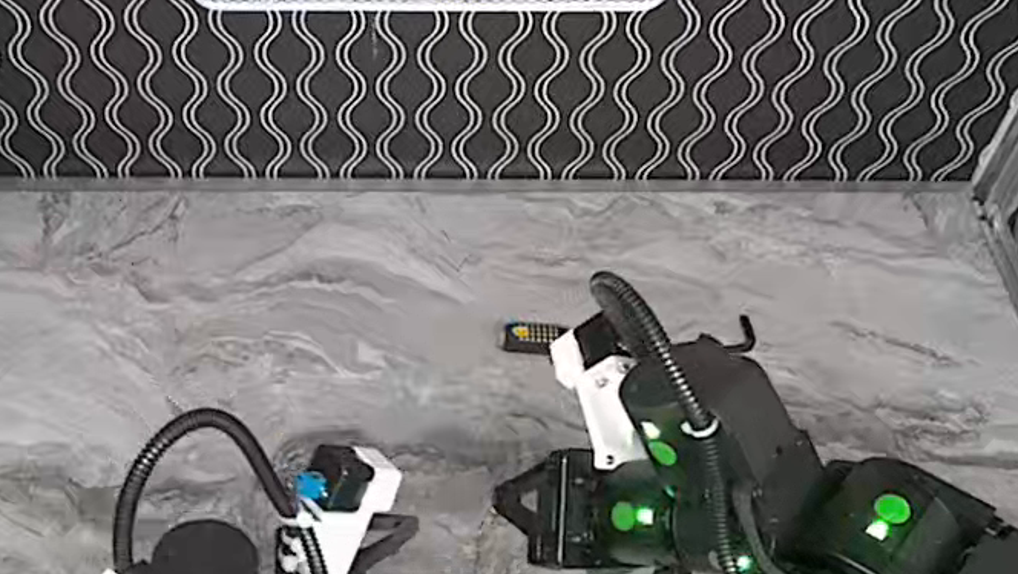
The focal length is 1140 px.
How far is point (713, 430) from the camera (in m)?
0.527
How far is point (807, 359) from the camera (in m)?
1.092
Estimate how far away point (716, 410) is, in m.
0.520
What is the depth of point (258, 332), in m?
1.105
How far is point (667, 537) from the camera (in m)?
0.609
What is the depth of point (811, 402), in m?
1.056
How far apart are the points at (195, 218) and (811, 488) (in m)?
0.784
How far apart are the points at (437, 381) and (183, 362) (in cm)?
24.1
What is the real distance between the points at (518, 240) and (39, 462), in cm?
51.7
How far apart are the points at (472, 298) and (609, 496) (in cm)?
51.7
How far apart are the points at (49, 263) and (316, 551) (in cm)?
63.5
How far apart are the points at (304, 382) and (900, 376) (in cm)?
55.6
